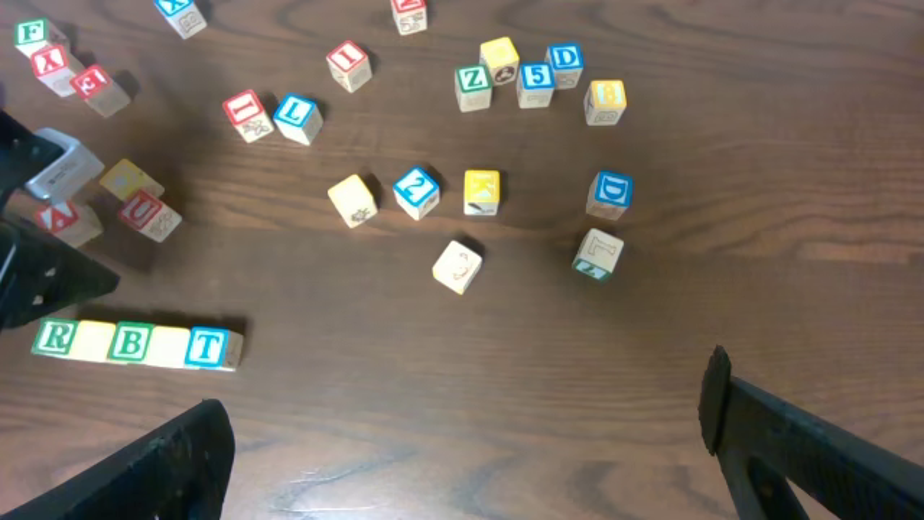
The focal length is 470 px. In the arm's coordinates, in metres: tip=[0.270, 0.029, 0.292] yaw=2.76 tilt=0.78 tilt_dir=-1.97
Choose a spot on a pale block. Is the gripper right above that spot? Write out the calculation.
Pale block: at (351, 195)
Where the gripper would land: (453, 429)
Error right in the picture ≈ -0.091 m
Error up in the picture ≈ 0.189 m
Picture right, in the arm's axes = (cos(yaw), sin(yaw)) = (cos(2.76), sin(2.76)) = (-0.928, 0.372)
Picture up, in the arm's axes = (-sin(yaw), cos(yaw)) = (-0.372, -0.928)
Move = error right * picture right + error up * picture up = -0.091 * (-0.928, 0.372) + 0.189 * (-0.372, -0.928) = (0.014, -0.209) m
Target = tip + move = (0.270, 0.029) + (0.014, -0.209) = (0.284, -0.180) m
Distance to move = sqrt(0.014^2 + (-0.209)^2) = 0.209 m
Lined up (within 0.02 m)? 0.209 >= 0.02, so no
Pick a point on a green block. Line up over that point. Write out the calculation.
Green block: at (52, 344)
Where the gripper would land: (453, 429)
Error right in the picture ≈ -0.316 m
Error up in the picture ≈ 0.059 m
Picture right, in the arm's axes = (cos(yaw), sin(yaw)) = (cos(2.76), sin(2.76)) = (-0.928, 0.372)
Picture up, in the arm's axes = (-sin(yaw), cos(yaw)) = (-0.372, -0.928)
Move = error right * picture right + error up * picture up = -0.316 * (-0.928, 0.372) + 0.059 * (-0.372, -0.928) = (0.271, -0.172) m
Target = tip + move = (0.270, 0.029) + (0.271, -0.172) = (0.541, -0.143) m
Distance to move = sqrt(0.271^2 + (-0.172)^2) = 0.321 m
Lined up before moving (within 0.02 m)? 0.321 >= 0.02, so no
